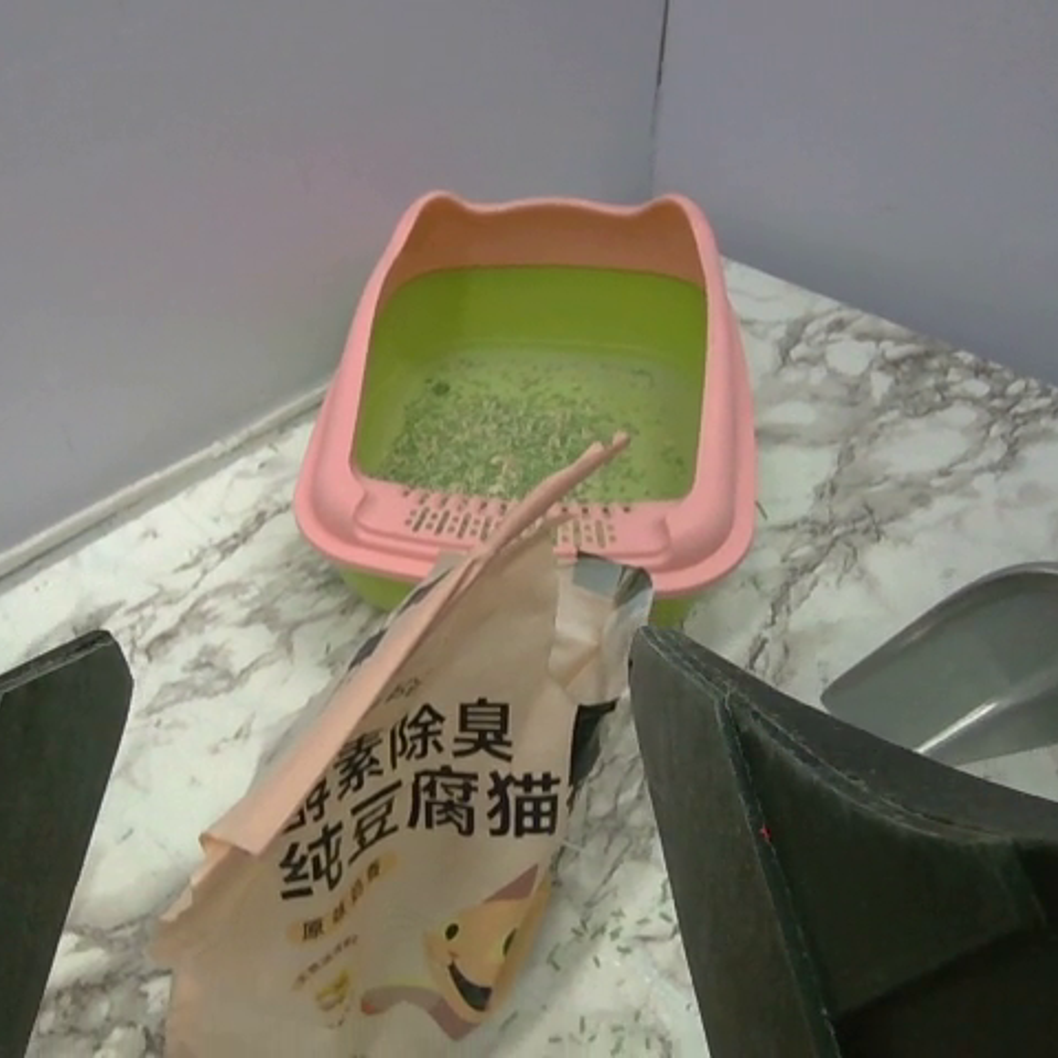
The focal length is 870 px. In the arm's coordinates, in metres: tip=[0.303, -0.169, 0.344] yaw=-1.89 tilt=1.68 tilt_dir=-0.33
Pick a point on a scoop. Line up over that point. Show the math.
Scoop: at (1006, 671)
Where the gripper would land: below the picture
Gap right in the picture ≈ 0.267 m
Gap up in the picture ≈ 0.150 m
Picture right, in the arm's axes = (cos(yaw), sin(yaw)) = (cos(-1.89), sin(-1.89)) = (-0.314, -0.949)
Picture up, in the arm's axes = (-sin(yaw), cos(yaw)) = (0.949, -0.314)
Move = gap right * picture right + gap up * picture up = 0.267 * (-0.314, -0.949) + 0.150 * (0.949, -0.314) = (0.059, -0.300) m
Target = tip + move = (0.303, -0.169) + (0.059, -0.300) = (0.362, -0.469) m
Length of the move = sqrt(0.059^2 + (-0.300)^2) = 0.306 m
Already lined up (within 0.02 m)? 0.306 >= 0.02, so no
